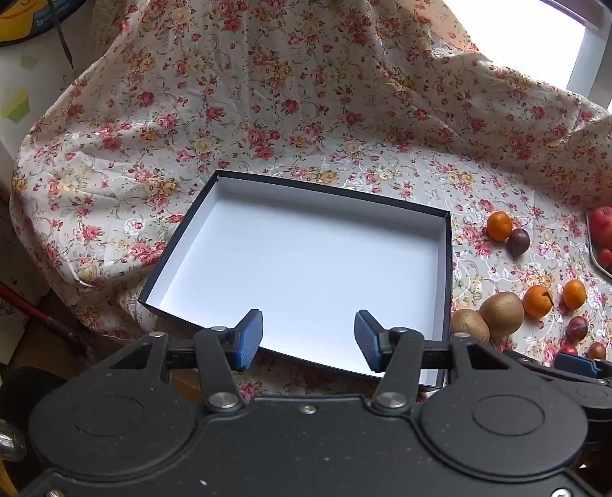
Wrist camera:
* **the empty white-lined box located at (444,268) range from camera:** 291 millimetres
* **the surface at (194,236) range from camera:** 354 millimetres
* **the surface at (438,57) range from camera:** 347 millimetres
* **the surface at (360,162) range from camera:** 435 millimetres
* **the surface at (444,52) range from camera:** 347 millimetres
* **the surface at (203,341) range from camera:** 85 millimetres
